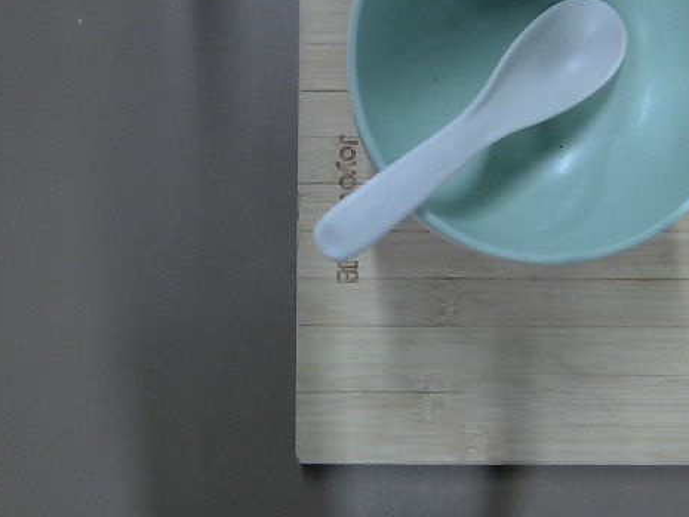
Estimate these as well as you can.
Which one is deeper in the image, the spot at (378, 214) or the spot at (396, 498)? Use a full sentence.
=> Of the spot at (396, 498) and the spot at (378, 214), the camera is farther from the spot at (396, 498).
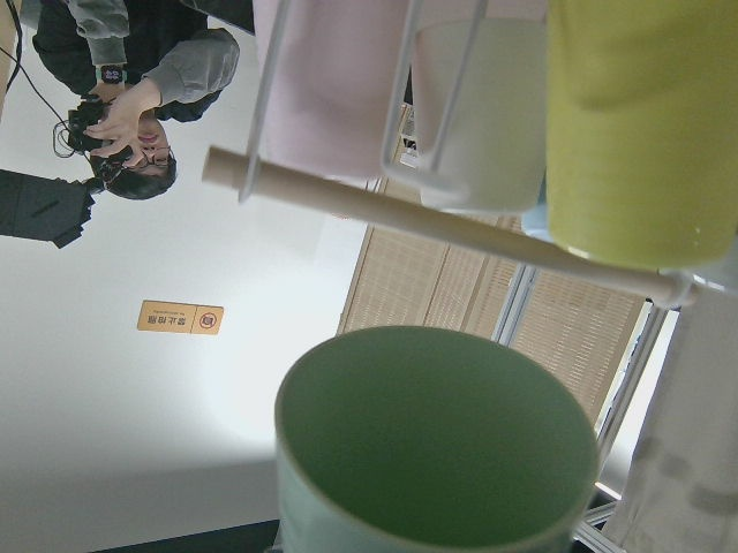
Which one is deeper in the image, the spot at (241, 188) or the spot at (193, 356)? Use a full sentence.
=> Of the spot at (193, 356) and the spot at (241, 188), the camera is farther from the spot at (193, 356).
